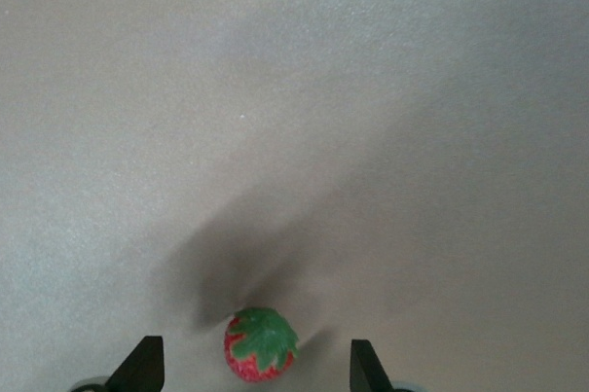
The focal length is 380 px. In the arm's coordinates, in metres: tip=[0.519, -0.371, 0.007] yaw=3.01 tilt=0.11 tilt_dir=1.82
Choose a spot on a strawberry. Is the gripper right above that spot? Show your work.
Strawberry: at (261, 339)
Going straight down, the gripper lands at: (256, 364)
Gap right in the image ≈ 0.003 m
Gap up in the image ≈ 0.019 m
Image right, in the arm's axes = (cos(yaw), sin(yaw)) = (cos(3.01), sin(3.01)) = (-0.991, 0.131)
Image up, in the arm's axes = (-sin(yaw), cos(yaw)) = (-0.131, -0.991)
Move = gap right × image right + gap up × image up = 0.003 × (-0.991, 0.131) + 0.019 × (-0.131, -0.991) = (-0.005, -0.018) m
Target = tip + move = (0.519, -0.371) + (-0.005, -0.018) = (0.514, -0.389) m
Distance to move = √((-0.005)² + (-0.018)²) = 0.019 m
Lined up (within 0.02 m)? 0.019 < 0.02, so yes
